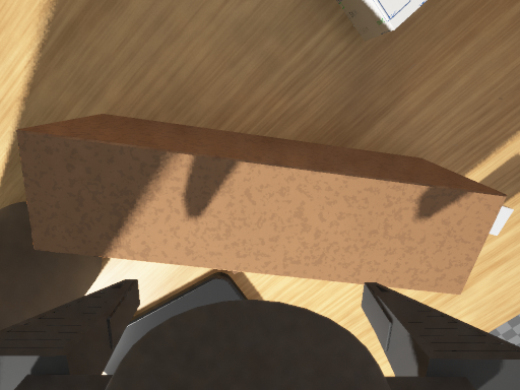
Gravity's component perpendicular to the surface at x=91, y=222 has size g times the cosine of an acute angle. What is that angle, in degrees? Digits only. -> 0
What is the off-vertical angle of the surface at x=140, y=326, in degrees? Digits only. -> 89
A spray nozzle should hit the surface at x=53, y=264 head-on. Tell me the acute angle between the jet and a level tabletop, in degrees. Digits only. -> 2
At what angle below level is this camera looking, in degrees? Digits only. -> 69
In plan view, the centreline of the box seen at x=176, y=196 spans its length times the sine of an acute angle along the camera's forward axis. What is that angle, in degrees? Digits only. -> 8
